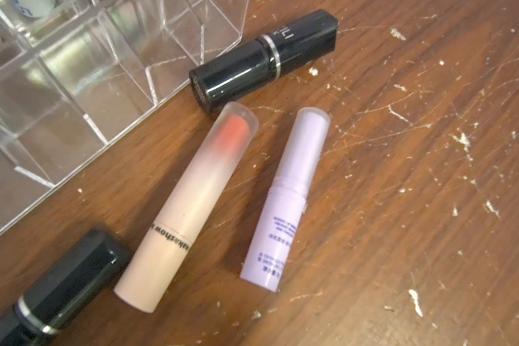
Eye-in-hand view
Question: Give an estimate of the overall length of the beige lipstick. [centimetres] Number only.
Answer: 9.4

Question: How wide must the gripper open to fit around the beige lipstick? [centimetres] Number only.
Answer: 1.9

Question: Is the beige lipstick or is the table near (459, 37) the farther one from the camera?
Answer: table

